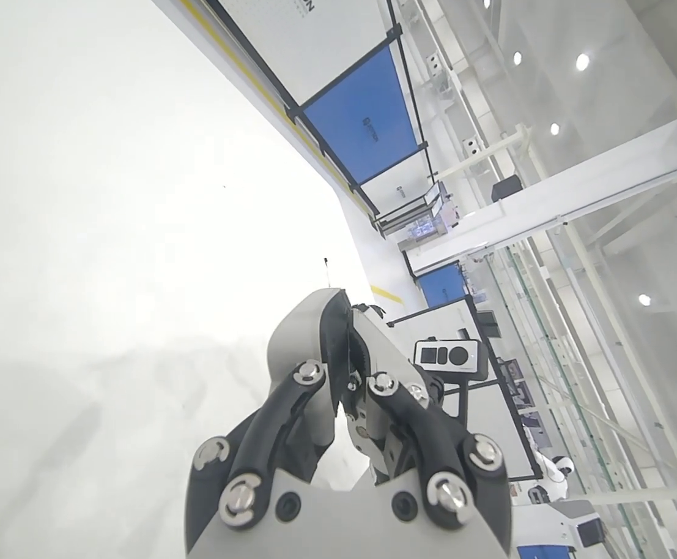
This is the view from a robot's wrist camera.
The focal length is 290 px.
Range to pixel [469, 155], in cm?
It's about 426.5 cm away.

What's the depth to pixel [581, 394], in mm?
3908 mm, roughly.

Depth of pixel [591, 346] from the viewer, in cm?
Looks like 379.2 cm.

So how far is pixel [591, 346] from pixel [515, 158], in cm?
Around 293.4 cm.

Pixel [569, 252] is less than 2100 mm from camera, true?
No.

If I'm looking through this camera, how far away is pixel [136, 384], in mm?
Roughly 163 mm.

